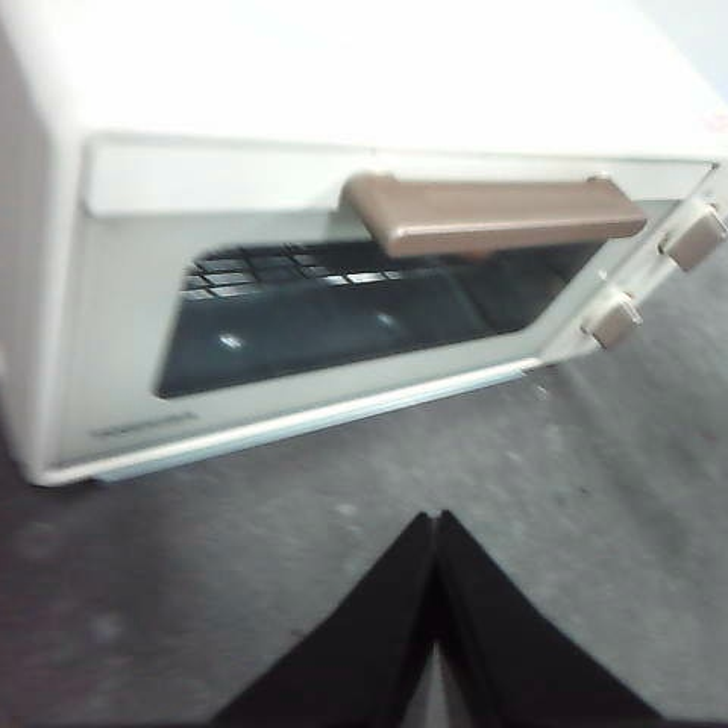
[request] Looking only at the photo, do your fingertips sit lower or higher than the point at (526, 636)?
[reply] higher
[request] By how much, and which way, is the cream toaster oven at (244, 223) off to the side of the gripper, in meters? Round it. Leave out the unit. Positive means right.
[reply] -0.06
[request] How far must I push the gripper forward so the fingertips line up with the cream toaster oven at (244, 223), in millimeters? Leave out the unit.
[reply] 107
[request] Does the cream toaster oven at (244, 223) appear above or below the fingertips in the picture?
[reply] above
